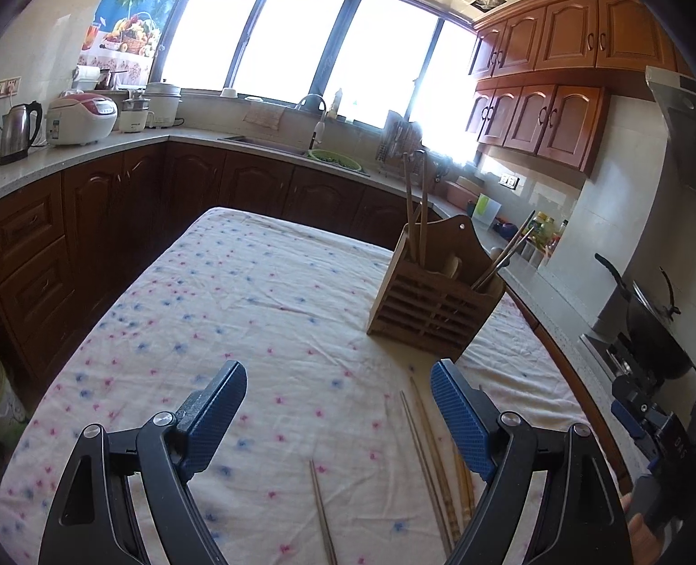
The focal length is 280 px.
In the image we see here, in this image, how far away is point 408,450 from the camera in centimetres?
23.2

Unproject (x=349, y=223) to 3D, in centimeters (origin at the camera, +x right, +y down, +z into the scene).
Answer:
(0.9, -30.1, 140.2)

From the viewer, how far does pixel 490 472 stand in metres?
0.056

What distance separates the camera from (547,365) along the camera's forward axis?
1.494ft

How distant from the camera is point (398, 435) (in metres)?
0.245

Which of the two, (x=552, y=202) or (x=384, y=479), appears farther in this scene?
(x=552, y=202)

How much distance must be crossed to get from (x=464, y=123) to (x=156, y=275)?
207.0 cm

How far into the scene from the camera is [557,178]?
107.4cm

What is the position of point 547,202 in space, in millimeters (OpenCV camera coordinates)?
(1072, -434, 1174)

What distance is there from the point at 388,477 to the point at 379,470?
0.011m

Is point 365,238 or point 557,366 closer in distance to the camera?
point 557,366

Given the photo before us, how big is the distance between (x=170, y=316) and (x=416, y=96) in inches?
83.32

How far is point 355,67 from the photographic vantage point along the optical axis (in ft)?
5.105

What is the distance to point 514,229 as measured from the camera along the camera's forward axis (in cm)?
130.2

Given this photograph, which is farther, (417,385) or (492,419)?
(417,385)

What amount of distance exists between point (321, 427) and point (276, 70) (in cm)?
216.4

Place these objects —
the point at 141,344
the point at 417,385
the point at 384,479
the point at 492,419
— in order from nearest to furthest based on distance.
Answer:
the point at 492,419 → the point at 384,479 → the point at 141,344 → the point at 417,385

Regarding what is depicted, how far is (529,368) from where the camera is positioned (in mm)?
428

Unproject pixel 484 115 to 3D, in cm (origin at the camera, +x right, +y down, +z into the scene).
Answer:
(88.9, -107.1, 140.3)

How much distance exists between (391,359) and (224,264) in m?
0.277

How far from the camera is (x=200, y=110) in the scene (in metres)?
1.464

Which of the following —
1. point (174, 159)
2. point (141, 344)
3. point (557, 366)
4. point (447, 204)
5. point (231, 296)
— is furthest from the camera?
point (447, 204)

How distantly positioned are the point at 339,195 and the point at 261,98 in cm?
110.5
